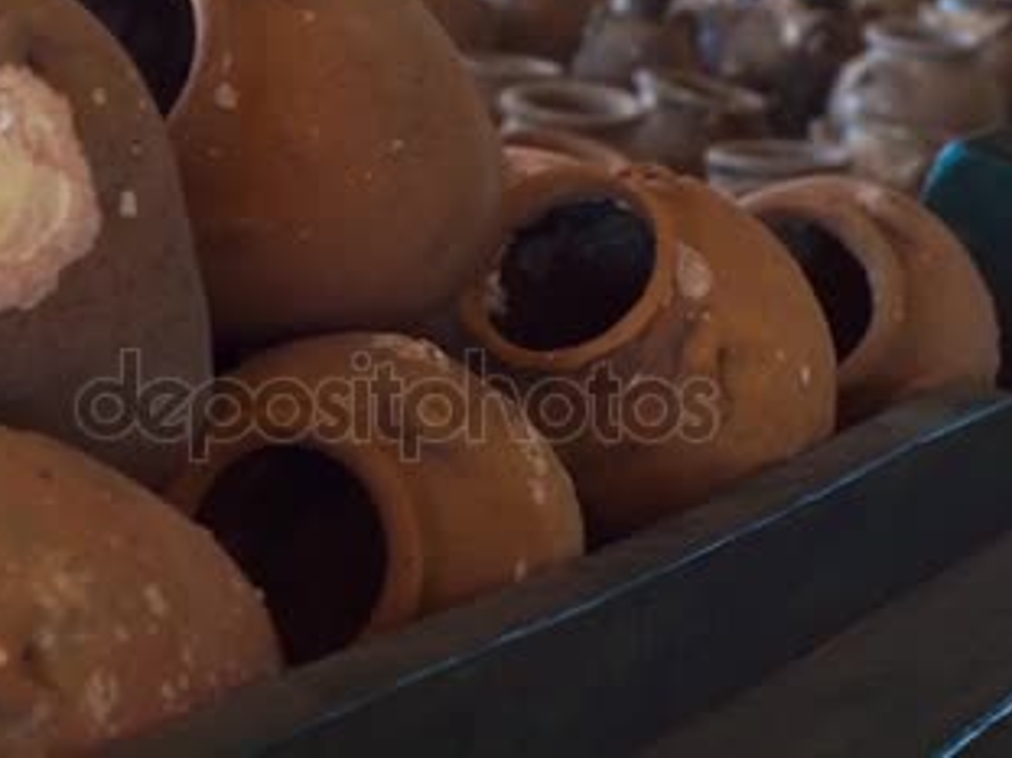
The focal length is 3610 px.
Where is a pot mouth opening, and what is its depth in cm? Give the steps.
Position in the image: (304, 544)
Edge pixels: (252, 453), (356, 639)
Size in the image = √((356 - 252)² + (639 - 453)²) = 213 px
Physical size ≈ 8.6 cm
Distance from the camera = focal length · physical size / size in the image = 3610 · 8.6 / 213 = 145.8 cm
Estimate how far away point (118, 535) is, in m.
1.268
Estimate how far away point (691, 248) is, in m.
1.537
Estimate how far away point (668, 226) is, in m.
1.539
